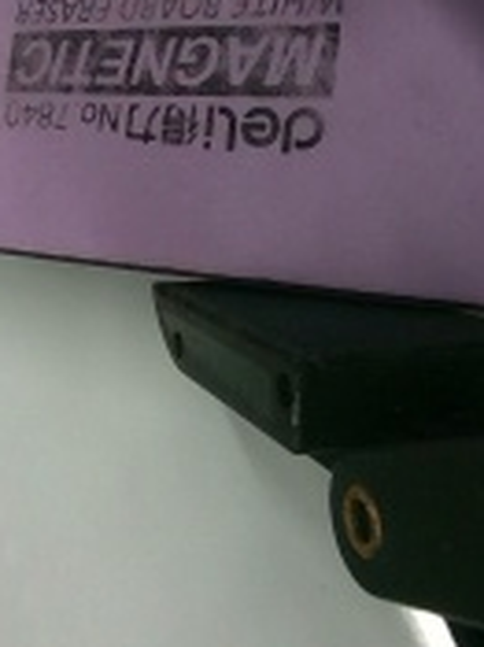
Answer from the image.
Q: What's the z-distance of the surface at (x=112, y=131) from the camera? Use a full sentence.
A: The distance from the camera to the surface at (x=112, y=131) comes out to 8.9 centimetres.
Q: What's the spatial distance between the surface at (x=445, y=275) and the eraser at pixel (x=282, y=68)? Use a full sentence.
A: A straight line from the surface at (x=445, y=275) to the eraser at pixel (x=282, y=68) would be 2.7 centimetres long.
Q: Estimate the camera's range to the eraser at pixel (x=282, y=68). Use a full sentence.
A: The z-distance from the camera to the eraser at pixel (x=282, y=68) is 8.2 centimetres.
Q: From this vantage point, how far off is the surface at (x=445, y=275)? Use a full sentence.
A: From the viewpoint of this photo, the surface at (x=445, y=275) is 7.9 centimetres away.
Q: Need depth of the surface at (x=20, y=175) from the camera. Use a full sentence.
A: The surface at (x=20, y=175) sits 9.4 centimetres from the camera.
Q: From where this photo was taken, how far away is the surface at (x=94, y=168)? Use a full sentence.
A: Seen from the camera, the surface at (x=94, y=168) lies at a depth of 9.0 centimetres.
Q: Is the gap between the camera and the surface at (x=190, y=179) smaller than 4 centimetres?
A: No
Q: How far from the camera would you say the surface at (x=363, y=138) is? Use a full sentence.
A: From where the picture was taken, the surface at (x=363, y=138) is about 8.0 centimetres away.
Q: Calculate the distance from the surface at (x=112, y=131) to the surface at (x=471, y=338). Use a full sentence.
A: In the real scene, the surface at (x=112, y=131) and the surface at (x=471, y=338) are separated by 4.4 centimetres, point to point.
